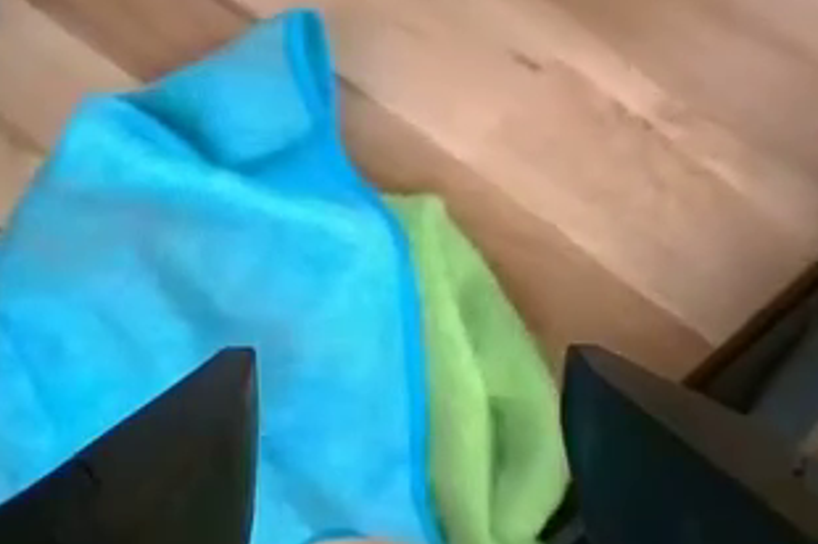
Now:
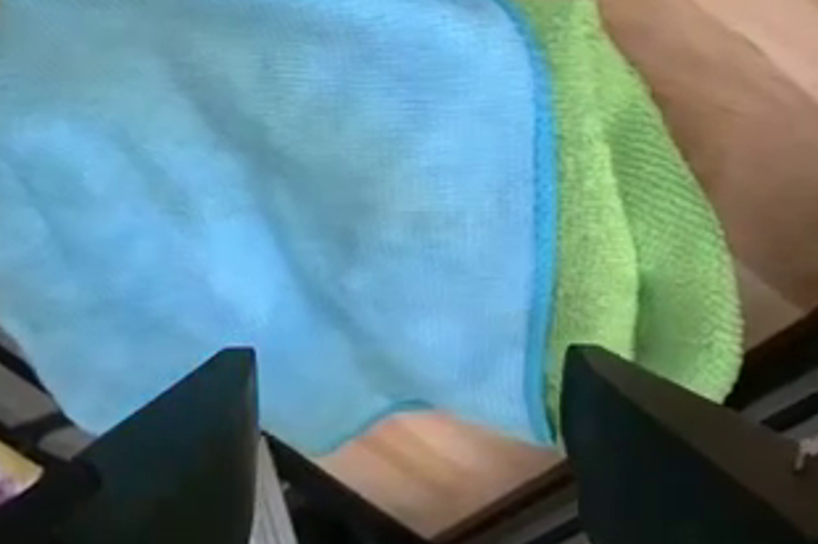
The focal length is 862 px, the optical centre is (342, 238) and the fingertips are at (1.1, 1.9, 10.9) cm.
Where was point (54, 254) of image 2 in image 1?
[35, 409]
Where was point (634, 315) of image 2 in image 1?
[489, 430]
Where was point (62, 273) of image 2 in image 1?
[41, 425]
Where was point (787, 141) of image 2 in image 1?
[586, 294]
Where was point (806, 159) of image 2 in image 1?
[601, 307]
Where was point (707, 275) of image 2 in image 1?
[538, 396]
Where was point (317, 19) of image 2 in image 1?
[248, 219]
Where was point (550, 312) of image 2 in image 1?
[426, 430]
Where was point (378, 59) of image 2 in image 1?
[291, 245]
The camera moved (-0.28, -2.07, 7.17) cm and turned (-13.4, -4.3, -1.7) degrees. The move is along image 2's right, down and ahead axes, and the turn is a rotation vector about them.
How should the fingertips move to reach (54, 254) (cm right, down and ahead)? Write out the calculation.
Match in image 1: (35, 409)
Lens distortion: small
Without the rotation = (35, 409) rotated by (13.4, 4.3, 1.7) degrees = (109, 196)
Disparity in y = 196 - 254 = -58 px
Pixels from centre = 196 - 238 = -42 px
Depth = (focal length * move down - pixels from centre * move ahead) / disparity = (862 * (-2.07) - (-42) * 7.17) / (-58) = (-1784.34 - (-301.14)) / (-58) = -1483.2 / (-58) = 25.6 cm
Right of the camera = (x - centre x) * depth / focal length = (54 - 342) * 25.6 / 862 = -8.6 cm
Down from the camera = (y - centre y) * depth / focal length = (254 - 238) * 25.6 / 862 = 0.5 cm
From the fingertips = (right, down, depth) - fingertips = (-8.6, 0.5, 25.6) - (1.1, 1.9, 10.9) = (-9.7, -1.4, 14.7) cm
Would the fingertips close on that exact spot? no
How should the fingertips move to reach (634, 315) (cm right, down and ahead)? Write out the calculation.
Match in image 1: (489, 430)
Lens distortion: small
Without the rotation = (489, 430) rotated by (13.4, 4.3, 1.7) degrees = (550, 232)
Disparity in x = 550 - 634 = -84 px
Pixels from centre = 550 - 342 = 208 px
Depth = (focal length * move right - pixels from centre * move ahead) / disparity = (862 * (-0.28) - 208 * 7.17) / (-84) = (-241.36 - 1491.36) / (-84) = -1732.72 / (-84) = 20.6 cm
Right of the camera = (x - centre x) * depth / focal length = (634 - 342) * 20.6 / 862 = 7.0 cm
Down from the camera = (y - centre y) * depth / focal length = (315 - 238) * 20.6 / 862 = 1.8 cm
From the fingertips = (right, down, depth) - fingertips = (7.0, 1.8, 20.6) - (1.1, 1.9, 10.9) = (5.9, -0.1, 9.7) cm
Would the fingertips close on that exact spot? no
